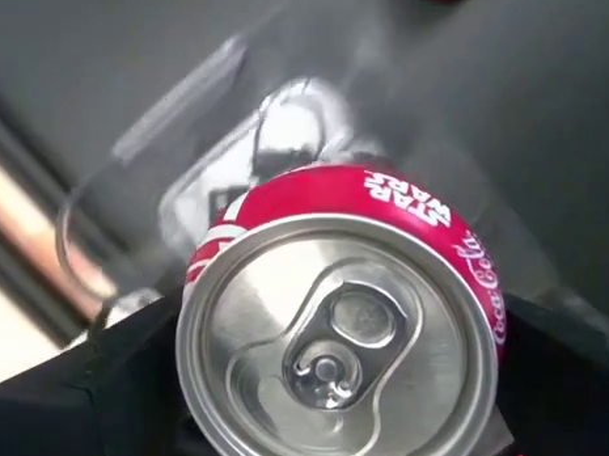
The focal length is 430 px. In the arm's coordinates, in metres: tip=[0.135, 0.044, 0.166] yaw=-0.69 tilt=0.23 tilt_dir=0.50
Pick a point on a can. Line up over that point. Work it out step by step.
Can: at (341, 325)
Going straight down, the gripper lands at: (333, 309)
Offset right in the picture ~ -0.007 m
Offset up in the picture ~ 0.011 m, after correcting for the viewing angle (in raw pixels, the point is below the landing spot)
Picture right, in the arm's axes = (cos(yaw), sin(yaw)) = (cos(-0.69), sin(-0.69)) = (0.771, -0.637)
Picture up, in the arm's axes = (-sin(yaw), cos(yaw)) = (0.637, 0.771)
Move = offset right * picture right + offset up * picture up = -0.007 * (0.771, -0.637) + 0.011 * (0.637, 0.771) = (0.002, 0.013) m
Target = tip + move = (0.135, 0.044) + (0.002, 0.013) = (0.137, 0.057) m
Distance to move = sqrt(0.002**2 + 0.013**2) = 0.013 m
Lined up before the move (within 0.02 m)? 0.013 < 0.02, so yes
